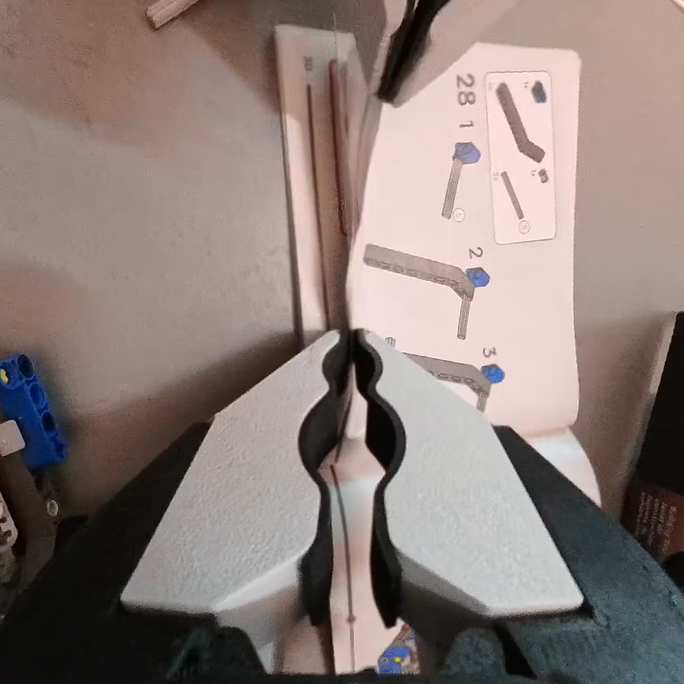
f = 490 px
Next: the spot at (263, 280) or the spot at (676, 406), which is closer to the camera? the spot at (263, 280)
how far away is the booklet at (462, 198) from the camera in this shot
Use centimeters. about 17.0cm
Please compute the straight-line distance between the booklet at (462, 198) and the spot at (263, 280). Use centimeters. about 7.4cm
